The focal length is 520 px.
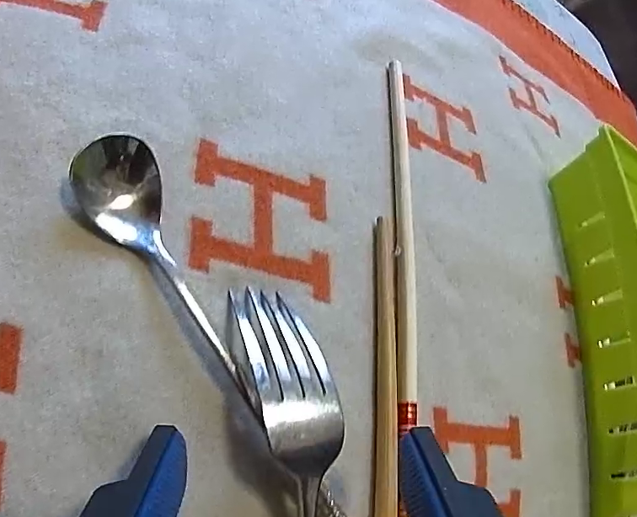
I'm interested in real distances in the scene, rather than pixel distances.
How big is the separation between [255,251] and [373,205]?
53 mm

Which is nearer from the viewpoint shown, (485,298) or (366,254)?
(366,254)

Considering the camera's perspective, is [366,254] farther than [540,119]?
No

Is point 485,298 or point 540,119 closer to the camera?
point 485,298

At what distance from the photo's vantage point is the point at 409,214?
0.189 metres

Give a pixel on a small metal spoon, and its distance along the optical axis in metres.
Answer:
[117,186], 0.130 metres

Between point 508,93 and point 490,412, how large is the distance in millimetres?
189

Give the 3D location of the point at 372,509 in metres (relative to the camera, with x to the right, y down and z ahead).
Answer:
(0.017, 0.074, 0.141)

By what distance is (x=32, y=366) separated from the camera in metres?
0.110

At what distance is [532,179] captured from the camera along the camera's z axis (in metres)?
0.256

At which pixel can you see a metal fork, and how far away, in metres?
(290, 413), 0.125 metres

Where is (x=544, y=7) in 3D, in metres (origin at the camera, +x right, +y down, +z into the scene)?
(0.216, -0.242, 0.419)

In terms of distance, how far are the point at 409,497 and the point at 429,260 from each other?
0.105 meters

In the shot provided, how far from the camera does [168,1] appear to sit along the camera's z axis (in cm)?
17.7

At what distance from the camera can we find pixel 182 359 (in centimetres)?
13.0

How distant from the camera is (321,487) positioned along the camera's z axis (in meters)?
0.129

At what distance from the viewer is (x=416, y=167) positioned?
0.208 meters

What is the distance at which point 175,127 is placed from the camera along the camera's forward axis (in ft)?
0.514

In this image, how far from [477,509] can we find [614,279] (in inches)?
6.82
